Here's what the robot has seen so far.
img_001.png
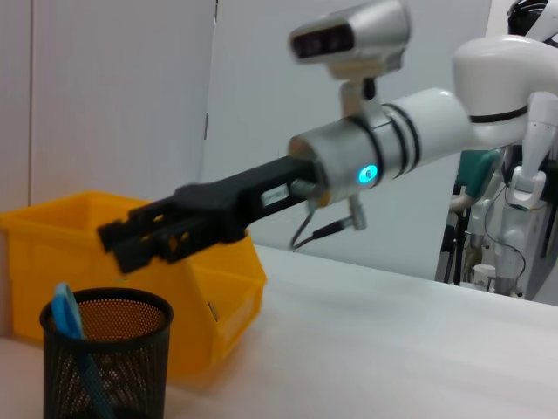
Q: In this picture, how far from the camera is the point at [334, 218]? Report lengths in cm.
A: About 84.4 centimeters.
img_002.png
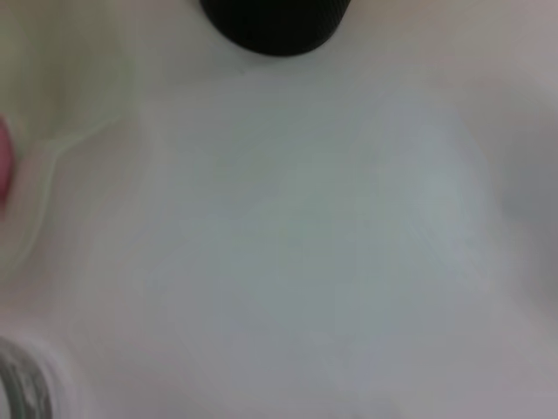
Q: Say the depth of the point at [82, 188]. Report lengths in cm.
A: 23.5 centimeters from the camera.
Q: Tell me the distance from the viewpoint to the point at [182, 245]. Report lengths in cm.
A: 23.6 centimeters or so.
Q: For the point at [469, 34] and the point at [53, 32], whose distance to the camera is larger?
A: The point at [469, 34] is further away.
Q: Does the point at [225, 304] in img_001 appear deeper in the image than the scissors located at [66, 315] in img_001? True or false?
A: true
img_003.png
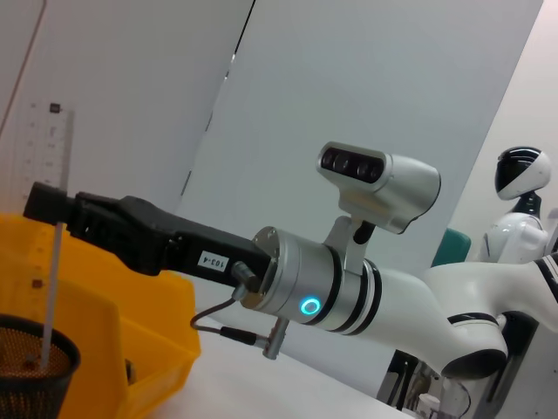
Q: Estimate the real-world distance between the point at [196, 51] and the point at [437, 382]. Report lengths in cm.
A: Approximately 193.1 centimeters.
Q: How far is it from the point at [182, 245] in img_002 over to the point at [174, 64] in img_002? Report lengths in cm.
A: Straight line: 9.1 centimeters.
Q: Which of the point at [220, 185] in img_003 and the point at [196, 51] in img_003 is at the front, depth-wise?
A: Should be the point at [196, 51] in img_003.
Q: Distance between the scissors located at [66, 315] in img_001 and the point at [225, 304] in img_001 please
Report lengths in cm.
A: 23.4 centimeters or so.
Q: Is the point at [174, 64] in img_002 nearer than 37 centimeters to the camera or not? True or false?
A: true
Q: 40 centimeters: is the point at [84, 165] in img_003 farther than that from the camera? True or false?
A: true
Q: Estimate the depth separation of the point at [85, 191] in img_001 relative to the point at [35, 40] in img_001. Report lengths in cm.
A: Just about 11.4 centimeters.
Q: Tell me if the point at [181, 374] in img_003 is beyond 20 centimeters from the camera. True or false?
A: true
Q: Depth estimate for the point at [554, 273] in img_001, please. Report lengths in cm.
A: Roughly 187.6 centimeters from the viewpoint.
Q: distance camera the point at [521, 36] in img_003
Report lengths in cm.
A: Its depth is about 73.1 centimeters.
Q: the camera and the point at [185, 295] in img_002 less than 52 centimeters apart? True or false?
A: true
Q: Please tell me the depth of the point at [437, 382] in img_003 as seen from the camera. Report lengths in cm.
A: Approximately 222.3 centimeters.
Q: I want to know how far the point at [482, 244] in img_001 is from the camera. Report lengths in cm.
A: Its depth is about 226.7 centimeters.
